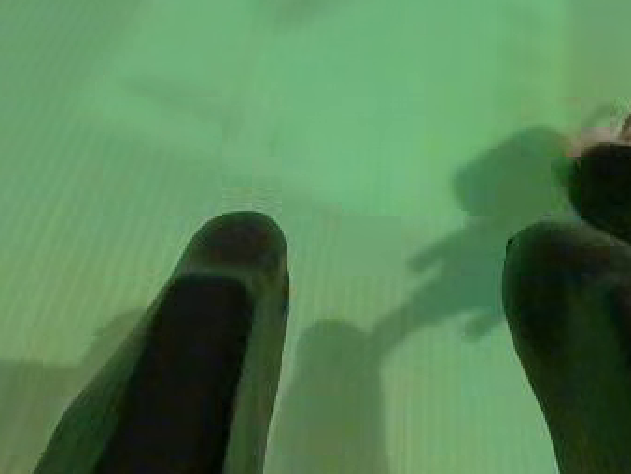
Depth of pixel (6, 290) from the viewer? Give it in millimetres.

Approx. 157 millimeters

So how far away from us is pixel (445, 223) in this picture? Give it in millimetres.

Approx. 190 millimeters

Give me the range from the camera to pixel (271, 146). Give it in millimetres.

Approx. 192 millimeters

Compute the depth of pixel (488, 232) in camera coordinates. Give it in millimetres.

Approx. 192 millimeters

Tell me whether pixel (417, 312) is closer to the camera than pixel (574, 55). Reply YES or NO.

YES

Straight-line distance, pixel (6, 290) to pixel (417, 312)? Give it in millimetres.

Approx. 88 millimeters

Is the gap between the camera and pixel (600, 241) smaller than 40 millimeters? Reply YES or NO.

NO

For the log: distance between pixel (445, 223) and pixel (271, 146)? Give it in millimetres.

Approx. 48 millimeters

